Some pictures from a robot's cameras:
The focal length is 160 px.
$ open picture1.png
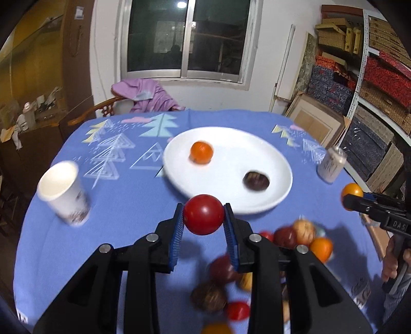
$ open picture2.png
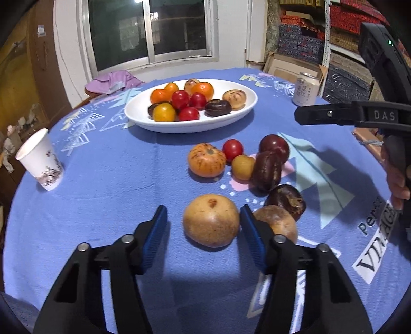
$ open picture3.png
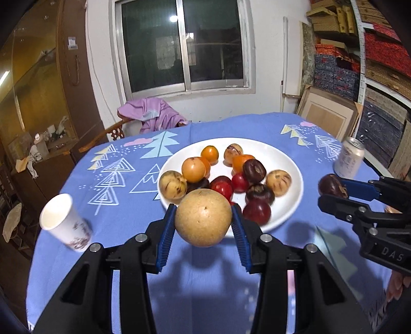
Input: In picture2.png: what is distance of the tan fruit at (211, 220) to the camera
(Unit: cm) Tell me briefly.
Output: The camera is 10.5 centimeters from the tan fruit at (211, 220).
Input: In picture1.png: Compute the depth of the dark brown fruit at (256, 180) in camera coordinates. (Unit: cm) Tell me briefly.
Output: Close to 26.8 centimeters.
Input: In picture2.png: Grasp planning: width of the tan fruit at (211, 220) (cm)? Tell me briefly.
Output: I'd say 4.3 centimeters.
